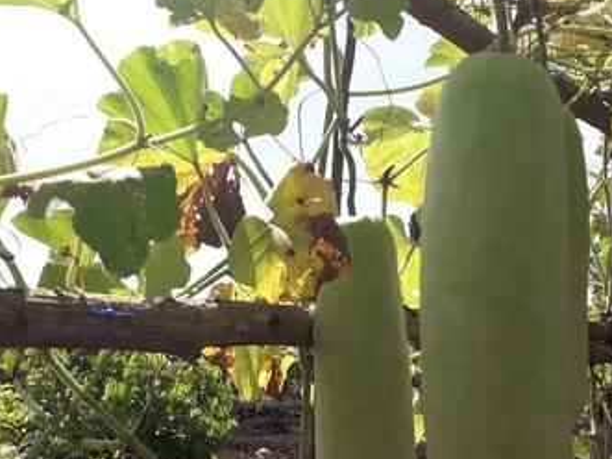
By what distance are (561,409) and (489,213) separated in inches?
5.8

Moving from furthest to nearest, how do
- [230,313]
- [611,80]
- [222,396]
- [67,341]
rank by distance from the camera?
[222,396], [611,80], [230,313], [67,341]

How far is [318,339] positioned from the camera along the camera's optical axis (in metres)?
0.85

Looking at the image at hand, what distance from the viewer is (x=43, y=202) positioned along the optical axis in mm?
632

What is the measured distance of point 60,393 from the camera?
452 centimetres

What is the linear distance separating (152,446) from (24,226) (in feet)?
17.0

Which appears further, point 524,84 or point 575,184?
point 575,184

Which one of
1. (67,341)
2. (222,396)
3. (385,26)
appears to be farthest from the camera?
(222,396)

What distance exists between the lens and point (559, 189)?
0.65 m

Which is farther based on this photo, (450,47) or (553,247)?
(450,47)

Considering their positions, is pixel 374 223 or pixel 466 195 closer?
pixel 466 195

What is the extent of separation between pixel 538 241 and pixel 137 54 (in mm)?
449

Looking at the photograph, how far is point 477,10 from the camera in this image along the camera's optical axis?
1.33 metres

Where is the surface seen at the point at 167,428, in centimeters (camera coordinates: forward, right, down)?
(576, -93, 133)

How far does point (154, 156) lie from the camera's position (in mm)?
968

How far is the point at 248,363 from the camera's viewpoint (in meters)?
1.14

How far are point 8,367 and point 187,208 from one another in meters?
0.27

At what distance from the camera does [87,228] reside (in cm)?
64

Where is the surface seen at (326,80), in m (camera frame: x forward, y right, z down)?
(0.91, 0.02, -0.15)

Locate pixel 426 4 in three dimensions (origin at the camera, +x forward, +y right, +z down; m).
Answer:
(1.02, 0.14, -0.26)

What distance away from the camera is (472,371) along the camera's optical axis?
59 cm

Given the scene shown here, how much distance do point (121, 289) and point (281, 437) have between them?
7.57m

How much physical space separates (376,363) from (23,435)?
4.44 m
